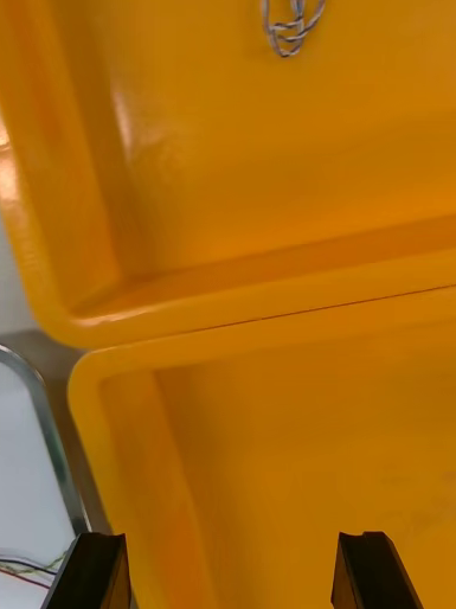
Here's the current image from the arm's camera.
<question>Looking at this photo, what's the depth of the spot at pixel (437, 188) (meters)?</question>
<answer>0.237 meters</answer>
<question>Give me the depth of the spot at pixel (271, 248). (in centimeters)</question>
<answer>25.8 centimeters</answer>
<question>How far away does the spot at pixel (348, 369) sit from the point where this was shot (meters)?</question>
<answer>0.267 meters</answer>
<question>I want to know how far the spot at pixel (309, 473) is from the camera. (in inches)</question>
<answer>11.3 inches</answer>
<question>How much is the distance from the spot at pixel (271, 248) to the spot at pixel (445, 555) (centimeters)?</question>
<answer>22.2 centimeters</answer>
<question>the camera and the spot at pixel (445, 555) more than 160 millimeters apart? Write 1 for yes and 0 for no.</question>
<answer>1</answer>
